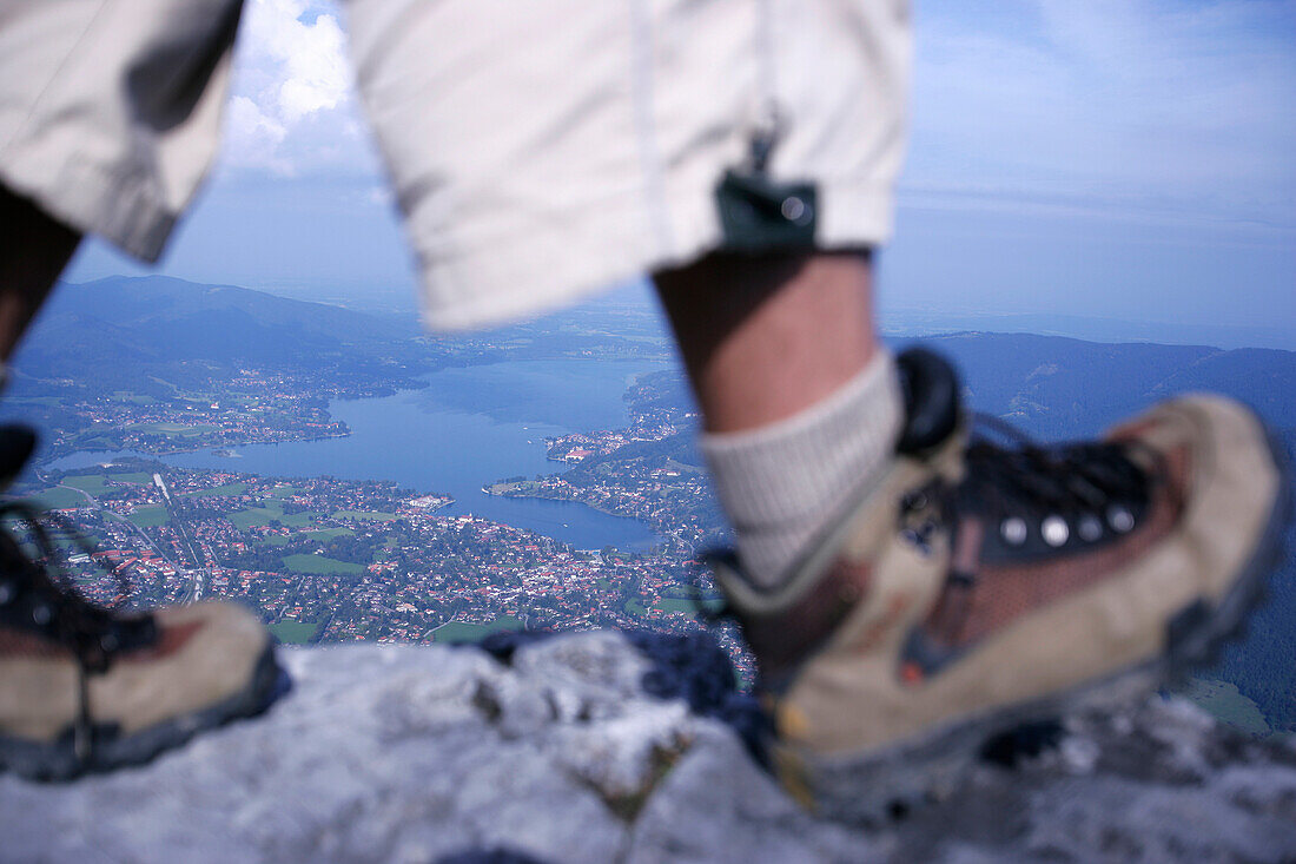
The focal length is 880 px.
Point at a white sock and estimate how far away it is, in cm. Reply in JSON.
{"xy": [802, 467], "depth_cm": 47.0}
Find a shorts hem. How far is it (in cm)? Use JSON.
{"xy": [612, 259], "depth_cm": 44.6}
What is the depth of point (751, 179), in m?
0.443
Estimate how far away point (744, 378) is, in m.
0.470
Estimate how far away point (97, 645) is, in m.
0.515
